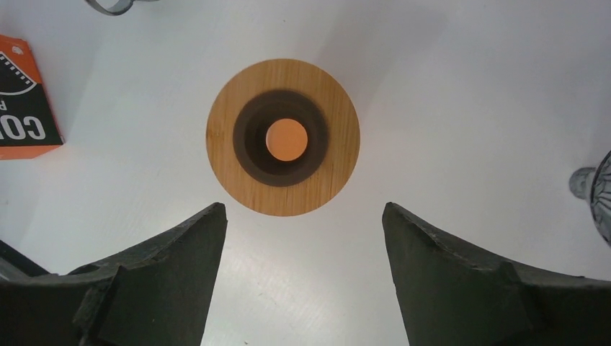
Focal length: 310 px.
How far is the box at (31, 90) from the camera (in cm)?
37.0
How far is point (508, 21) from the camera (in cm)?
30.2
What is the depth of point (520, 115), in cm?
30.7
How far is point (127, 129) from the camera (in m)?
0.363
